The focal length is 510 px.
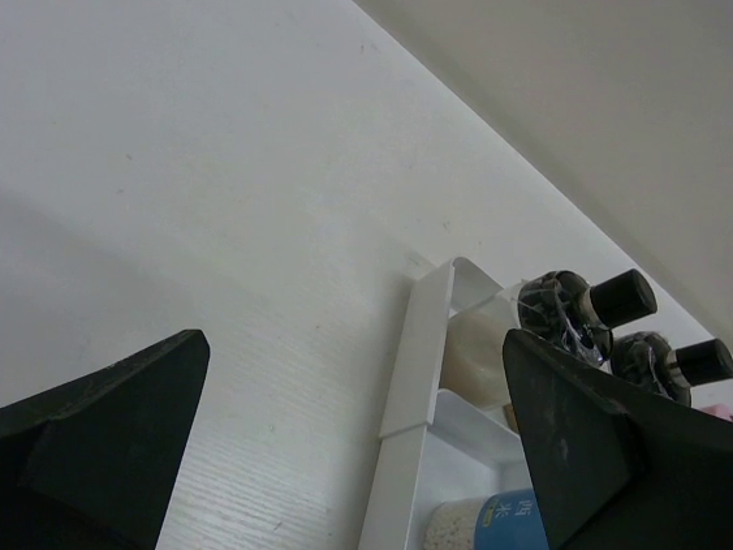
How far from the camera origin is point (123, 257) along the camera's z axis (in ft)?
0.810

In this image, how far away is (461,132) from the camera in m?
0.537

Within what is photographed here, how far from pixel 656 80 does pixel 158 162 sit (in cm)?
52.3

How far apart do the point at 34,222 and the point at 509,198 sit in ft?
1.432

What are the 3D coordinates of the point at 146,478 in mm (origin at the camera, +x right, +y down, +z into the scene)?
(-49, 45, 112)

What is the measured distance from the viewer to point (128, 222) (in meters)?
0.257

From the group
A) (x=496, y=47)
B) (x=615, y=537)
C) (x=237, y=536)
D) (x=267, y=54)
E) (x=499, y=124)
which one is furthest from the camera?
(x=499, y=124)

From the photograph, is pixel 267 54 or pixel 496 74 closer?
pixel 267 54

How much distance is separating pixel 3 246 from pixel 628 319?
0.294 metres

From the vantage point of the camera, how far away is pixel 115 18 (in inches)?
12.25

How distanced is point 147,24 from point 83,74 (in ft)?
0.233

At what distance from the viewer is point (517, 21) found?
53.3cm

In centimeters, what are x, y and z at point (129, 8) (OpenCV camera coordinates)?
(-15.0, -16.9, 32.3)

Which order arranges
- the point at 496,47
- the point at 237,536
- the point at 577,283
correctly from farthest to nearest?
the point at 496,47 → the point at 577,283 → the point at 237,536

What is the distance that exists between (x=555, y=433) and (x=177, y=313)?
197mm

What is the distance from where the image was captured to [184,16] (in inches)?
13.82

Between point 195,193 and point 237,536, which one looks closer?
point 237,536

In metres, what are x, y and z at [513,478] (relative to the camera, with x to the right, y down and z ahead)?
(0.097, 0.134, 0.330)

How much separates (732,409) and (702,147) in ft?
1.191

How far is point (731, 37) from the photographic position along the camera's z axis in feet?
1.646

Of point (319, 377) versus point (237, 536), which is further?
point (319, 377)

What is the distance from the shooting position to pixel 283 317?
0.950 feet

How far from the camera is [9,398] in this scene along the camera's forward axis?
0.633 ft
